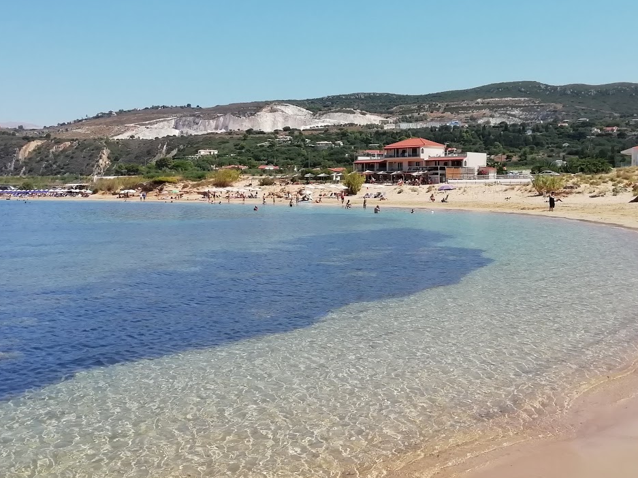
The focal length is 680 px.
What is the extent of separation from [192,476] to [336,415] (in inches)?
81.7

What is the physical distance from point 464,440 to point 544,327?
5673 mm

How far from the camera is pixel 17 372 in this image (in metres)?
10.4

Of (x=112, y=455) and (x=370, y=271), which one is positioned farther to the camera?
(x=370, y=271)

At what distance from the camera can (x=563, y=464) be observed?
20.8ft

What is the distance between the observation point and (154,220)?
4848 centimetres

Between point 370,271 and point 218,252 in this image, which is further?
point 218,252

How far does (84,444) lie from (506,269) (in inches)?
600

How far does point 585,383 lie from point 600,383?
20 centimetres

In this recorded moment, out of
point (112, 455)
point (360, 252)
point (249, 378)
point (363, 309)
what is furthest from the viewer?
point (360, 252)

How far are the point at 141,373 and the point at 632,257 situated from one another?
17.6 m

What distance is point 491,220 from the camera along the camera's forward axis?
42.5m

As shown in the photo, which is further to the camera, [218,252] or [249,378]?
[218,252]

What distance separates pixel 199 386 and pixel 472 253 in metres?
17.4

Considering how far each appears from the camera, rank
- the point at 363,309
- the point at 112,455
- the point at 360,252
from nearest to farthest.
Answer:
the point at 112,455
the point at 363,309
the point at 360,252

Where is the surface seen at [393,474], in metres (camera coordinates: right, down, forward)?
(0.70, 2.21, 6.34)

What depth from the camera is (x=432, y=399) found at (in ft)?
27.9

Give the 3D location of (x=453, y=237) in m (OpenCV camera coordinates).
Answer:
(6.42, -0.05, 31.76)

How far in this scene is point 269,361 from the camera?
1052cm

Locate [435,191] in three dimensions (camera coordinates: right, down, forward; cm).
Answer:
(1168, -472, 6690)

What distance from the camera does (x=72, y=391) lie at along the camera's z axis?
9.33 m

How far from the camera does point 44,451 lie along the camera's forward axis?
729cm

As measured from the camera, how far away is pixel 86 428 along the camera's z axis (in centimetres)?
791
